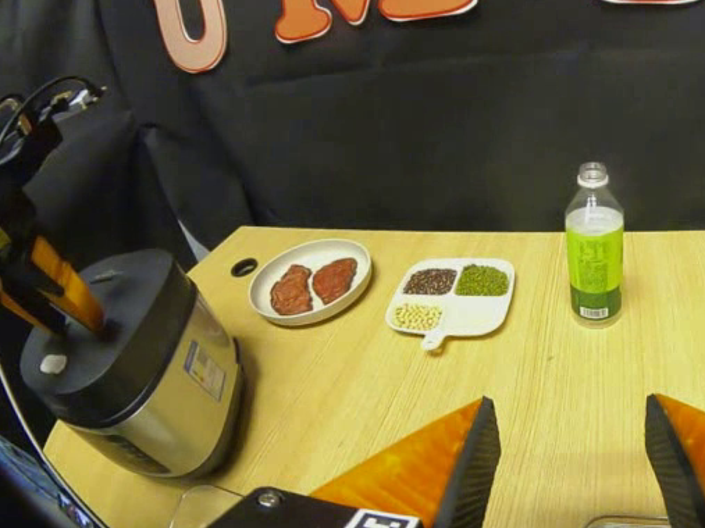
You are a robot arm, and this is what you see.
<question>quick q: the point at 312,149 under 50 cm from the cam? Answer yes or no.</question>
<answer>no</answer>
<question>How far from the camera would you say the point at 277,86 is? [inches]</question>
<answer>29.3 in, roughly.</answer>
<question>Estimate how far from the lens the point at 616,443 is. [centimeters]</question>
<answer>The depth is 31.4 cm.</answer>
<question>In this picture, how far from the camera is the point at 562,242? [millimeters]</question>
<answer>Around 599 mm.</answer>
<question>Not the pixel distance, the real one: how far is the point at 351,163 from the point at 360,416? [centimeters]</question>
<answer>Looks like 49.6 cm.</answer>
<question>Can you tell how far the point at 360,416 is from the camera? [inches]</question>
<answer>Approximately 18.1 in.</answer>
